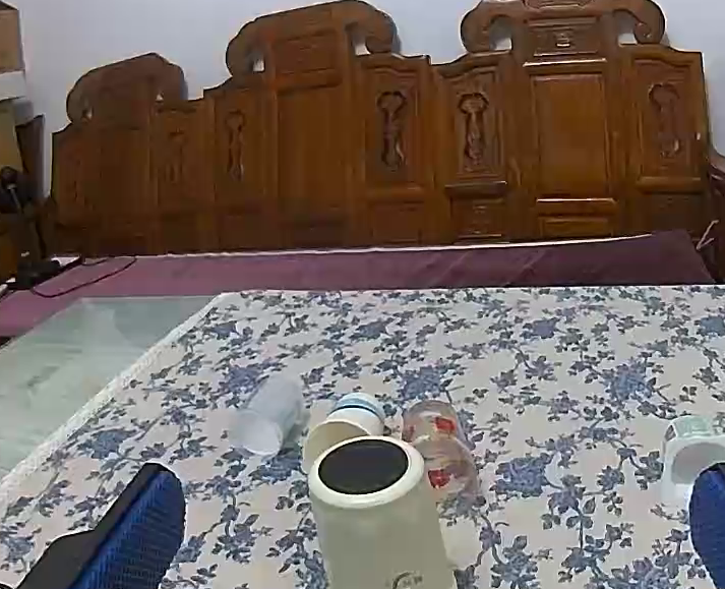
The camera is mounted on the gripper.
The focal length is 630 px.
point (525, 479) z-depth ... 524 mm
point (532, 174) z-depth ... 1529 mm
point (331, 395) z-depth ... 716 mm
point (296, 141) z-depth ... 1755 mm
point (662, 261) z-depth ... 1249 mm
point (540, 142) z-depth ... 1511 mm
